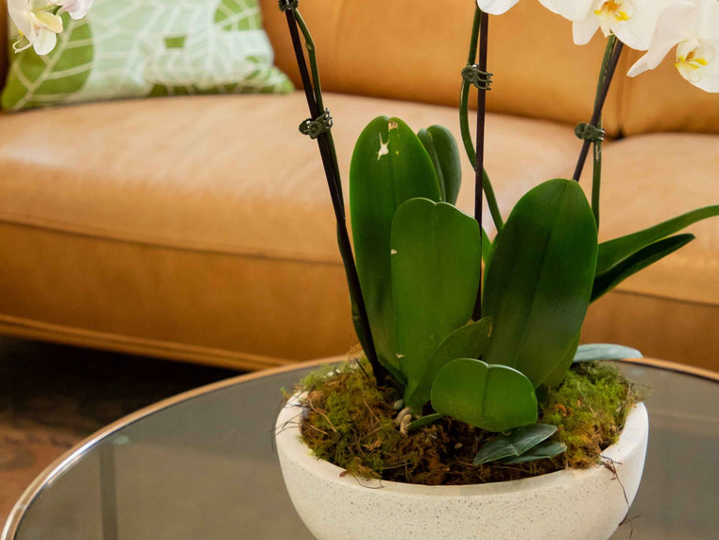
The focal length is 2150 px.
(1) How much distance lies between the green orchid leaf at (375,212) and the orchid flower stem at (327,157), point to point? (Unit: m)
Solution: 0.09 m
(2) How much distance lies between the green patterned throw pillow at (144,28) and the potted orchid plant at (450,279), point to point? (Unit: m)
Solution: 1.53 m
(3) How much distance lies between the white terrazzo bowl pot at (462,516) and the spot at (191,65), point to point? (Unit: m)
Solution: 1.58 m
